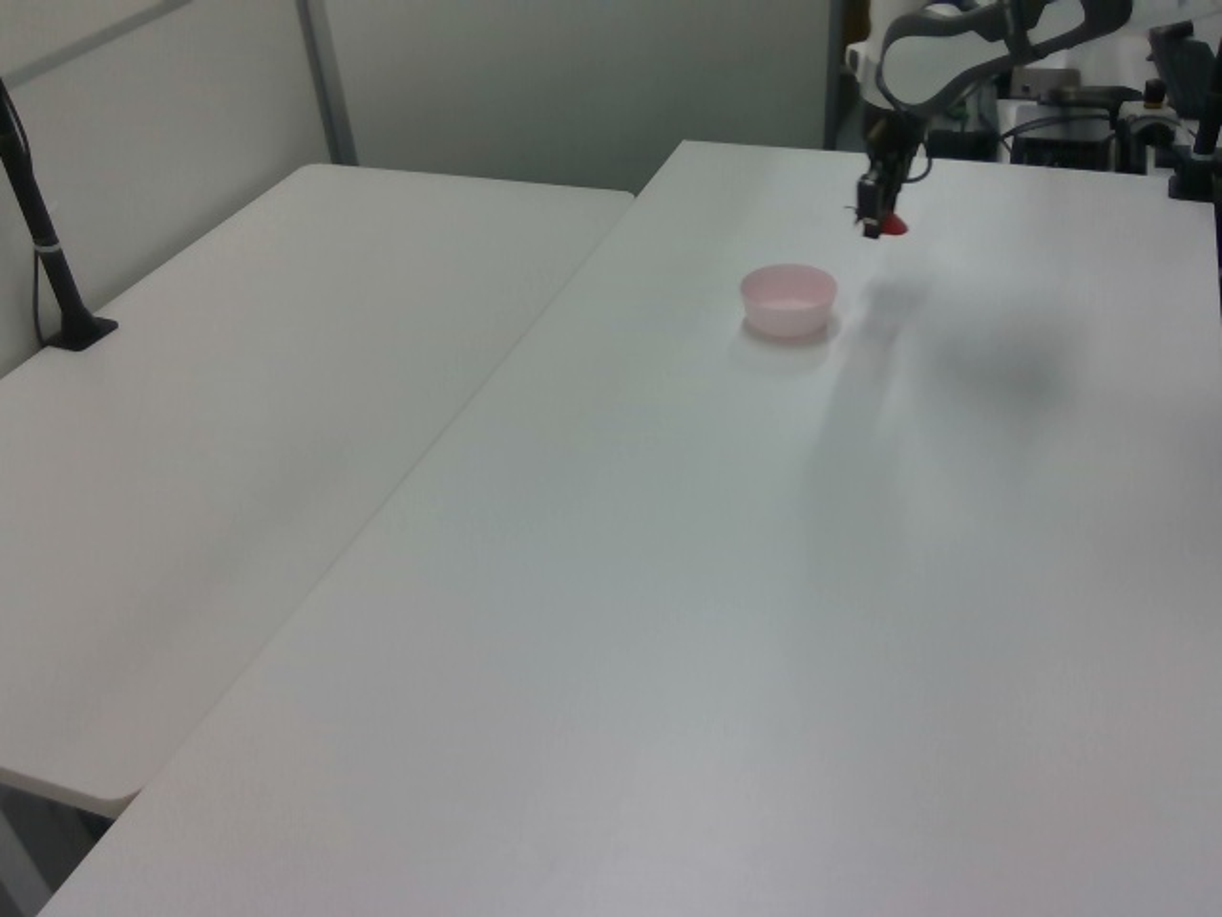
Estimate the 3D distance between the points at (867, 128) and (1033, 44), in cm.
29.6
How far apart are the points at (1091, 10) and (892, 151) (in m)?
0.342
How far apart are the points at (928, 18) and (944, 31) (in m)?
0.034
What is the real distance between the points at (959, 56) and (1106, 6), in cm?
14.0
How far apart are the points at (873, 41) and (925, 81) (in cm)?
15.9
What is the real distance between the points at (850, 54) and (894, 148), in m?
0.123
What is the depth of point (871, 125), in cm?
133.1
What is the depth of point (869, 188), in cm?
134.8
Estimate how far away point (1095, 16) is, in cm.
101.2
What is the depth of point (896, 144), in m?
1.331
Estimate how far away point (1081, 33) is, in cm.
102.8
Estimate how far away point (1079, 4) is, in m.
1.015
